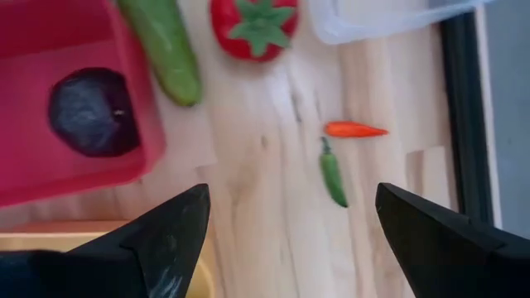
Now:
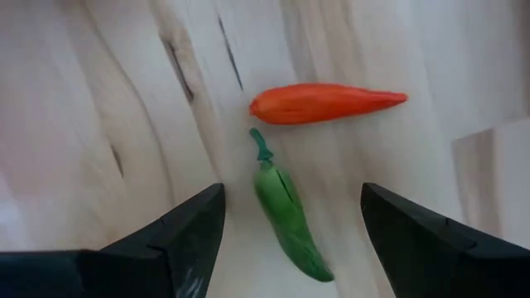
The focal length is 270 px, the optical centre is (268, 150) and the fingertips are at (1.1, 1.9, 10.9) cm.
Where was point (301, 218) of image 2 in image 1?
[339, 176]
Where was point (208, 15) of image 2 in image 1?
[311, 89]
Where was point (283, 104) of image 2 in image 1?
[336, 128]
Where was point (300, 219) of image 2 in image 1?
[338, 177]
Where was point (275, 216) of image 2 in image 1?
[327, 173]
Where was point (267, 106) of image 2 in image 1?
[330, 128]
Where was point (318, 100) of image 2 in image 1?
[350, 128]
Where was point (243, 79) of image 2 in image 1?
[321, 116]
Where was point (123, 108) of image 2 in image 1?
[270, 121]
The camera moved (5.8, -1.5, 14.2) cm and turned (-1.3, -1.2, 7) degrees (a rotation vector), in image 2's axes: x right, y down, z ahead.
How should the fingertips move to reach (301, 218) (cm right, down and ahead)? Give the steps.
Match in image 1: (339, 176)
Lens distortion: small
With the camera's turn undone = (339, 176) rotated by (1.3, 1.2, -7) degrees = (347, 161)
Parallax in y = 161 - 218 = -57 px
Pixels from centre = 161 - 150 = 11 px
Depth = (focal length * move down - pixels from centre * move ahead) / parallax = (270 * (-1.5) - 11 * 14.2) / (-57) = (-405 - 156.2) / (-57) = -561.2 / (-57) = 9.8 cm
Right of the camera = (x - centre x) * depth / focal length = (301 - 268) * 9.8 / 270 = 1.2 cm
Down from the camera = (y - centre y) * depth / focal length = (218 - 150) * 9.8 / 270 = 2.5 cm
From the fingertips = (right, down, depth) - fingertips = (1.2, 2.5, 9.8) - (1.1, 1.9, 10.9) = (0.1, 0.6, -1.1) cm
Between the fingers? yes
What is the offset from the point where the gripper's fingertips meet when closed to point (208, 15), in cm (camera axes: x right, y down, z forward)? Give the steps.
Match in image 1: (311, 89)
Lens distortion: small
With the camera's turn undone = (311, 89) rotated by (1.3, 1.2, -7) degrees = (309, 77)
Parallax in x = 309 - 208 = 101 px
Pixels from centre = 309 - 268 = 41 px
Depth = (focal length * move right - pixels from centre * move ahead) / parallax = (270 * 5.8 - 41 * 14.2) / 101 = (1566 - 582.2) / 101 = 983.8 / 101 = 9.7 cm
Right of the camera = (x - centre x) * depth / focal length = (208 - 268) * 9.7 / 270 = -2.2 cm
Down from the camera = (y - centre y) * depth / focal length = (15 - 150) * 9.7 / 270 = -4.8 cm
From the fingertips = (right, down, depth) - fingertips = (-2.2, -4.8, 9.7) - (1.1, 1.9, 10.9) = (-3.3, -6.7, -1.2) cm
Between the fingers? no
